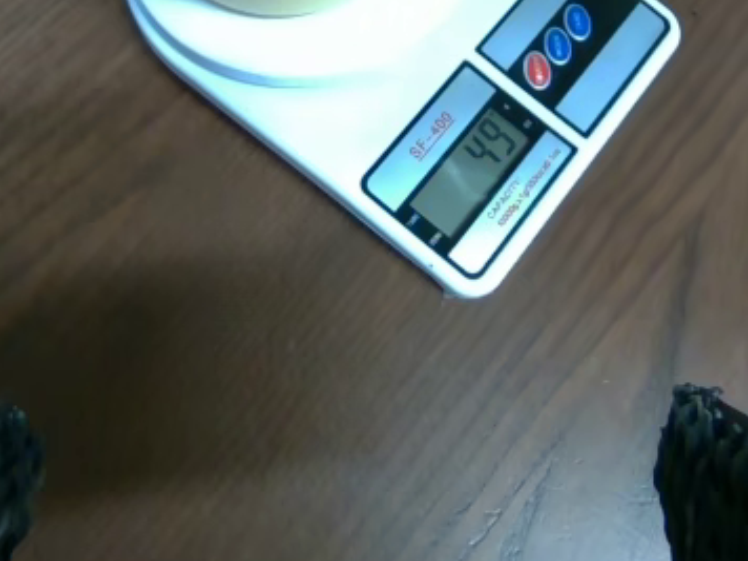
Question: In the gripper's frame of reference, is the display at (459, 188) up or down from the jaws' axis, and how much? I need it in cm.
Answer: It's 3.4 cm down in the gripper's frame.

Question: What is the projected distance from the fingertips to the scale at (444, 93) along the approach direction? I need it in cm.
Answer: About 18.1 cm, forward only.

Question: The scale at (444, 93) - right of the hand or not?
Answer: yes

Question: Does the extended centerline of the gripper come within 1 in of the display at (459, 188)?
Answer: no

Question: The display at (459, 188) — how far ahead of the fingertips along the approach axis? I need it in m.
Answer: 0.156 m in the pointing direction.

